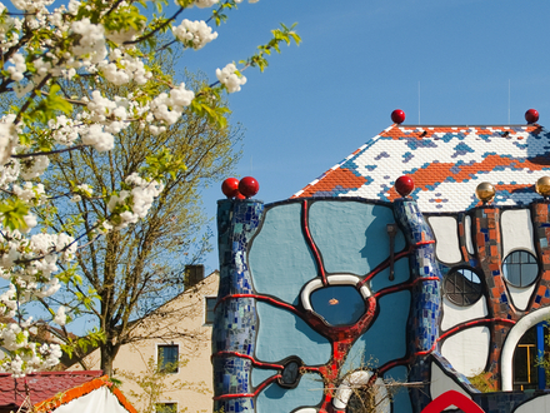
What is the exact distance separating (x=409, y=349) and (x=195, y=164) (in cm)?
620

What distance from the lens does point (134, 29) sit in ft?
19.6

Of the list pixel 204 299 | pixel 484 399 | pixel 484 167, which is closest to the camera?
pixel 484 399

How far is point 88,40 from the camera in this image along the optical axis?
5.75m

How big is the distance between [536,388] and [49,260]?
1648 centimetres

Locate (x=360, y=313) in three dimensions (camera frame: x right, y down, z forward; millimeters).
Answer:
(1951, 2424, 23949)

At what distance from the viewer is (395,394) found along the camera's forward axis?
77.0 ft

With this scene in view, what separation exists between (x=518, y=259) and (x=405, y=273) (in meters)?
2.60

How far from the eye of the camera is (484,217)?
78.3 feet

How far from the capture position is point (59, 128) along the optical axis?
6.93 m

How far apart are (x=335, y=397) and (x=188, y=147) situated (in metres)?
6.37

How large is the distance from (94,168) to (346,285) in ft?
21.1

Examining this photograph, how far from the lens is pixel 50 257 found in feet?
22.7

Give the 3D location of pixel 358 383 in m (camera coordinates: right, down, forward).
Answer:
(1.83, 3.86, 23.09)

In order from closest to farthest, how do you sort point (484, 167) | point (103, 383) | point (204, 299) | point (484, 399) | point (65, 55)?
point (65, 55), point (103, 383), point (484, 399), point (484, 167), point (204, 299)

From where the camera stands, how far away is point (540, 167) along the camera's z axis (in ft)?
86.2

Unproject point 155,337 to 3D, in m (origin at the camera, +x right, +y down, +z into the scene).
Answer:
(-2.44, 2.74, 22.88)

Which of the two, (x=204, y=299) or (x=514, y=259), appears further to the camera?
(x=204, y=299)

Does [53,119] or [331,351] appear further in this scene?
[331,351]

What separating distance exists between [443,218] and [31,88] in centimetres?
1887

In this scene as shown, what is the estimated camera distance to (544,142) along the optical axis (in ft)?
89.8

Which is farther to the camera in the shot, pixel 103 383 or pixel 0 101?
pixel 103 383

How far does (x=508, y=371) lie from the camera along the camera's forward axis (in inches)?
900
